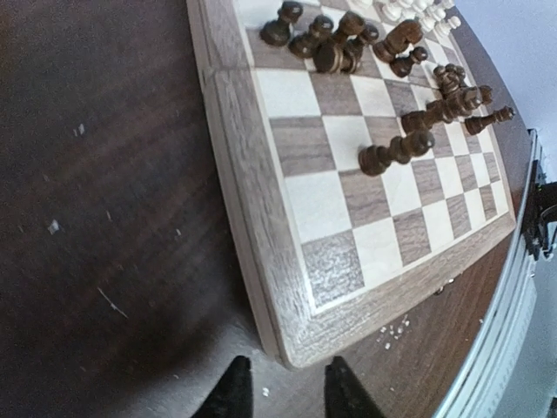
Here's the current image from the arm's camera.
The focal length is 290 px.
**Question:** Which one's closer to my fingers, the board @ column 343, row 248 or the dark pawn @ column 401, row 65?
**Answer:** The board

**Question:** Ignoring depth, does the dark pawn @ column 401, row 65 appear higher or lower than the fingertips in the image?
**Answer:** Higher

